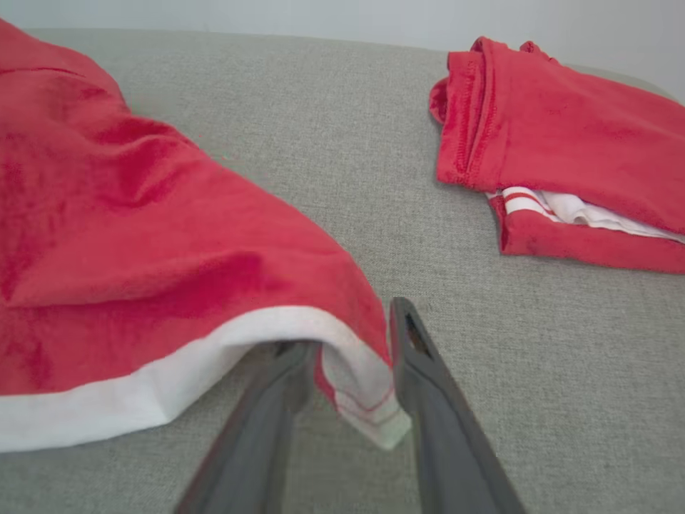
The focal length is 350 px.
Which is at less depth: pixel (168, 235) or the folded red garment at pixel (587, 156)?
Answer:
pixel (168, 235)
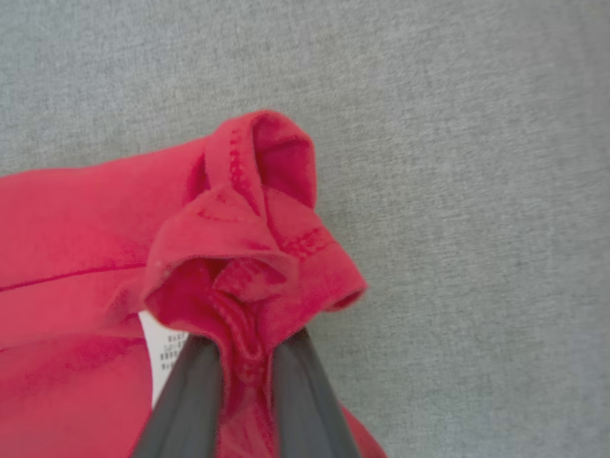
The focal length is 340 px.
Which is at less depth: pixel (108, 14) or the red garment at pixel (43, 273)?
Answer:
red garment at pixel (43, 273)
